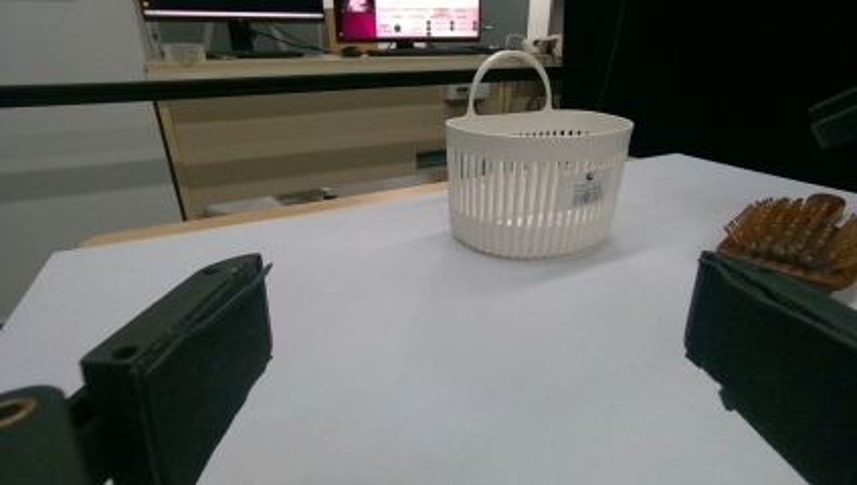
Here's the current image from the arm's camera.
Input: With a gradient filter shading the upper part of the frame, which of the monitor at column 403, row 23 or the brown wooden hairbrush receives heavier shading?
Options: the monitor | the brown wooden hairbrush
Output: the monitor
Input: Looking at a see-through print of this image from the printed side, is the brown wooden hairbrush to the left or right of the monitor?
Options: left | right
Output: right
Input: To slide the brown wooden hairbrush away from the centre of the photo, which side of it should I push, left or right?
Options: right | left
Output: left
